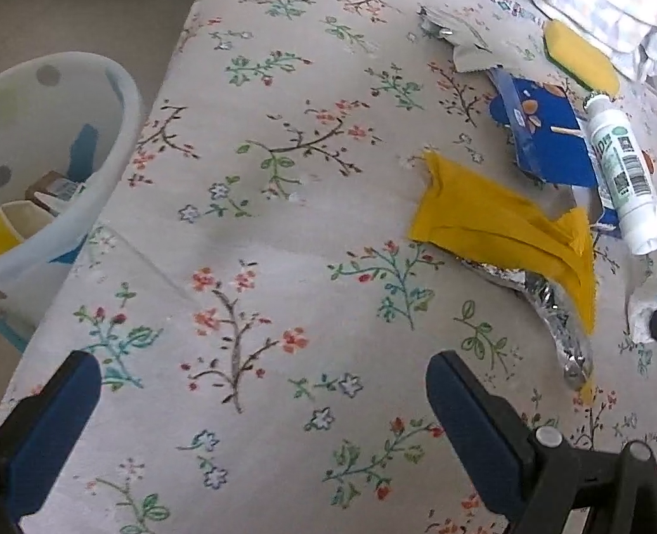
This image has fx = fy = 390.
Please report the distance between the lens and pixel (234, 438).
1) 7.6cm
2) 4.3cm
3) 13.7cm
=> 3
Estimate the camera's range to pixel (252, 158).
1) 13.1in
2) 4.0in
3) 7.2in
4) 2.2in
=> 3
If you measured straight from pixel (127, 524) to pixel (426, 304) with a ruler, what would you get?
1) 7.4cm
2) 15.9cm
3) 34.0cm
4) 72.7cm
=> 2
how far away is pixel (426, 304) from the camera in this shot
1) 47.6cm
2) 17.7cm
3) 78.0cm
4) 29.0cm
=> 2
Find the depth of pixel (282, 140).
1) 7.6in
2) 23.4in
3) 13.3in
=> 1
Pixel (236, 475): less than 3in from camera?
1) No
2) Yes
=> 1
